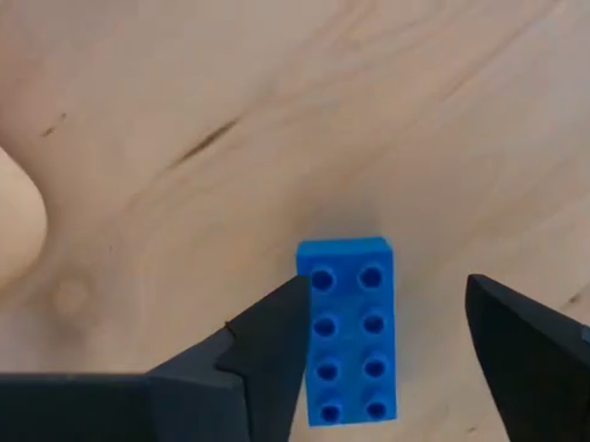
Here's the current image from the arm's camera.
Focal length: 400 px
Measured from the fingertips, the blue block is 0.9 inches away.
